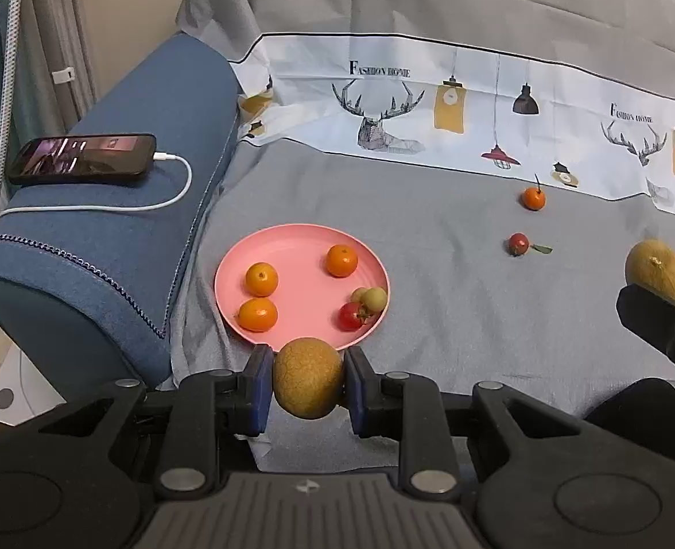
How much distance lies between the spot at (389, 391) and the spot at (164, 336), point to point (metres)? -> 0.347 m.
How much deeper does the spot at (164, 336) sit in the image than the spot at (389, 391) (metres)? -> 0.293 m.
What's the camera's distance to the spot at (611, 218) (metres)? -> 0.666 m.
